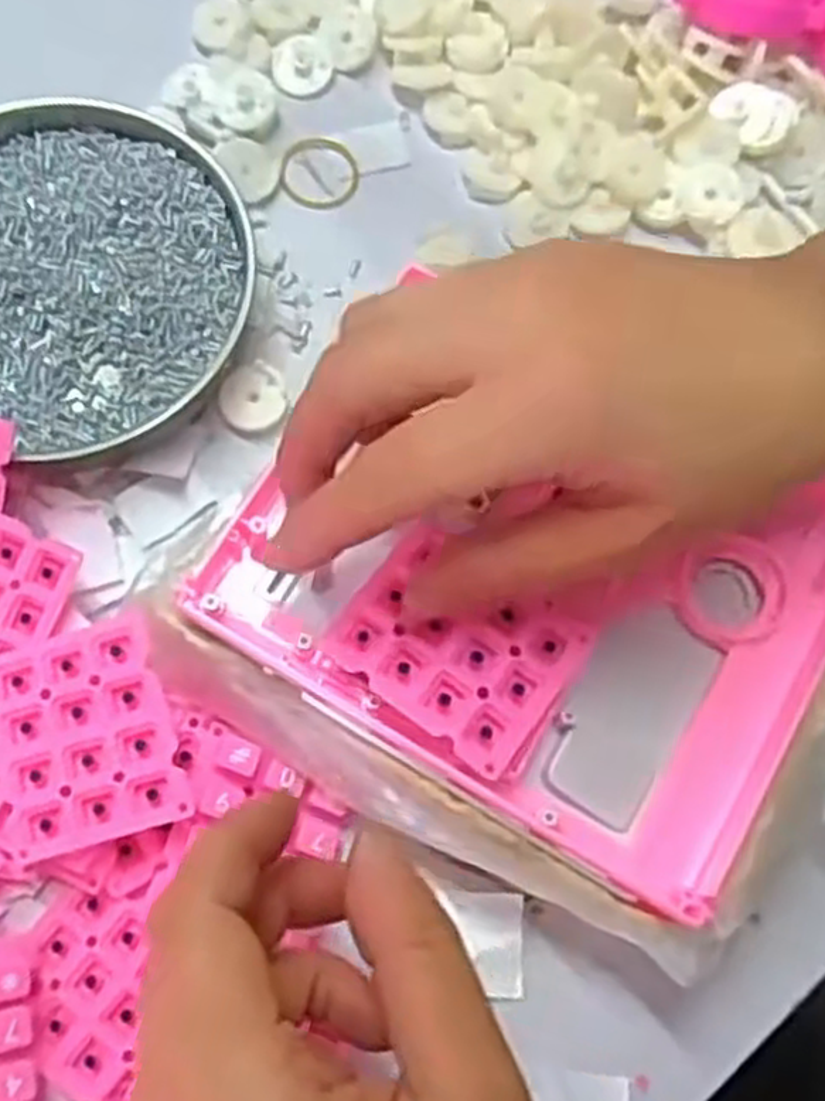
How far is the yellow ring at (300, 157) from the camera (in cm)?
38.3
